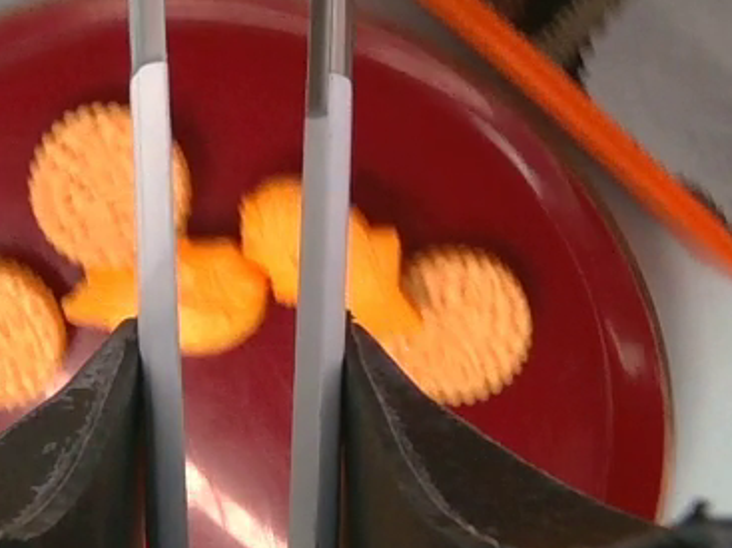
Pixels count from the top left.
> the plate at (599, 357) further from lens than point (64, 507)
Yes
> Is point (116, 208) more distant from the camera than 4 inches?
Yes
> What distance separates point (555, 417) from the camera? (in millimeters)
296
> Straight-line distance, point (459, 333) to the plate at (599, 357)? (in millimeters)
49
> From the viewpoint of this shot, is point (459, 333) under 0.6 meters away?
Yes
